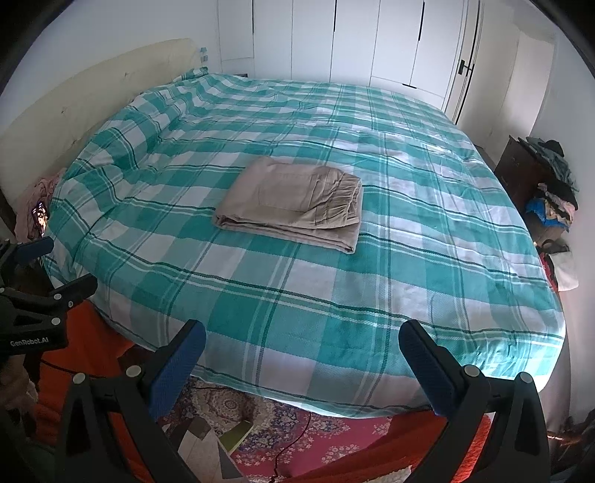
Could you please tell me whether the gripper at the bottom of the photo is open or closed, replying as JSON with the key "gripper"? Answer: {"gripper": "open"}
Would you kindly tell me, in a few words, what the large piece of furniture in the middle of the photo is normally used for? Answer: Sleeping and resting
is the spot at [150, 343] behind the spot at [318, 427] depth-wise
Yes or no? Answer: No.
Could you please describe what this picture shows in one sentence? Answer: A gripper is held at the edge of a bed with a checked cover and a folded beige cloth on it, in a bedroom with white wardrobes and a pile of clothes to the right.
